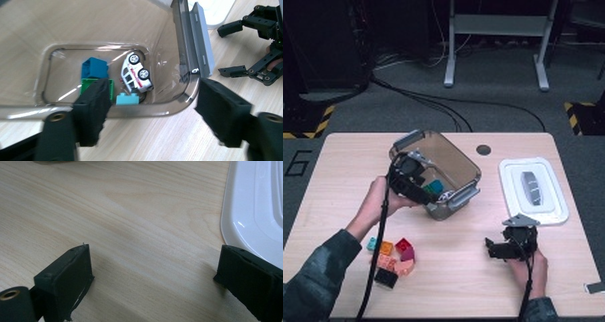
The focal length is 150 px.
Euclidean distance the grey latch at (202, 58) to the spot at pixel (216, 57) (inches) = 6.3
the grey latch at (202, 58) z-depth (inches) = 5.8
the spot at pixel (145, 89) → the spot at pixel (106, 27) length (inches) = 6.4
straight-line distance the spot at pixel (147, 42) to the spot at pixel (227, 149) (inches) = 8.9
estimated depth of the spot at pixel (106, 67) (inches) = 9.6
